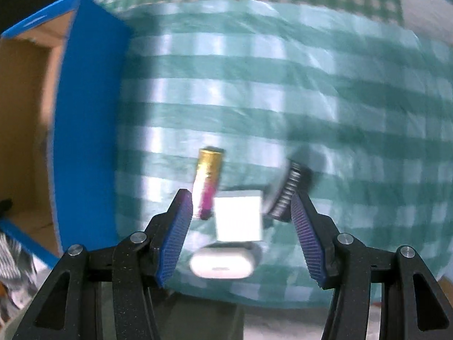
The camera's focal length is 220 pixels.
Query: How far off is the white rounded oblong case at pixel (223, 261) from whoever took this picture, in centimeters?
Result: around 22.1 cm
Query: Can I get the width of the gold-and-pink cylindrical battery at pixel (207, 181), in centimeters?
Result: around 2.7 cm
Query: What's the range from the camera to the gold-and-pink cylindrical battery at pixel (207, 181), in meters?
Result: around 0.238 m
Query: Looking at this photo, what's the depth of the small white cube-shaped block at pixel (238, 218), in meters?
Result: around 0.218 m
